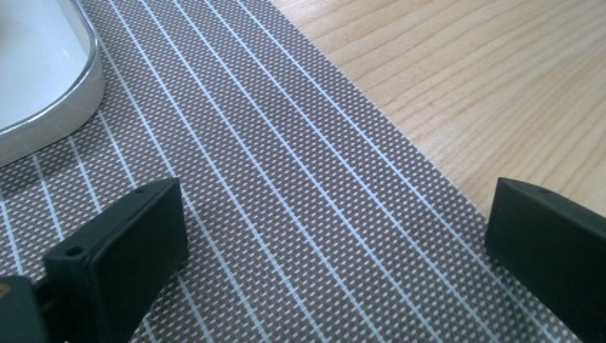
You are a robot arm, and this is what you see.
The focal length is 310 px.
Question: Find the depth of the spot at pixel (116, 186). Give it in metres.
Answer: Looks like 0.105 metres.

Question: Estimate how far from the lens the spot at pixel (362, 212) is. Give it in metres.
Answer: It's about 0.102 metres away.

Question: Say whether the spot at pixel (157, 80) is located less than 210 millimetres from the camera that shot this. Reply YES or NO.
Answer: YES

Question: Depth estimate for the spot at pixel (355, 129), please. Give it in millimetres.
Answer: Around 116 millimetres.

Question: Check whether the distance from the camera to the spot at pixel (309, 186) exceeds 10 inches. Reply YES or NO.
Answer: NO

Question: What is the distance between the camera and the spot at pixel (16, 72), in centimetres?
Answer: It's 12.5 centimetres away.

